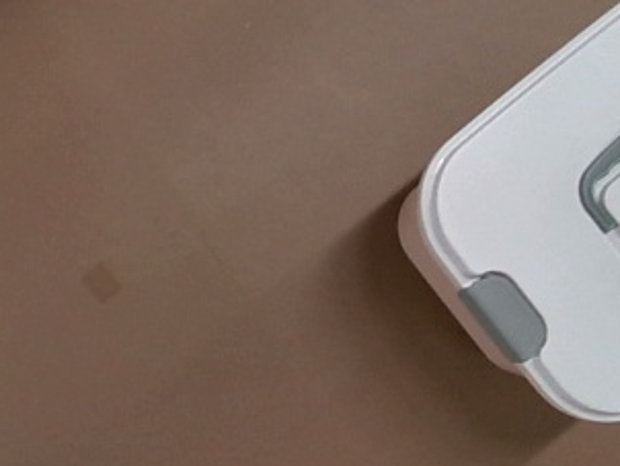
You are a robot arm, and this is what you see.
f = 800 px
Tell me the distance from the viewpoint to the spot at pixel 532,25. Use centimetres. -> 77.6 centimetres
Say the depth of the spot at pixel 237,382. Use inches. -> 26.9 inches
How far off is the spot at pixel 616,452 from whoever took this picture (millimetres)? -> 748 millimetres
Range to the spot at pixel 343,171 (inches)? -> 28.5 inches
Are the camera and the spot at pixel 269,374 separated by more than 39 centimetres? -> yep
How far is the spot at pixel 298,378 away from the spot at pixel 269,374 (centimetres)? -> 2.5 centimetres
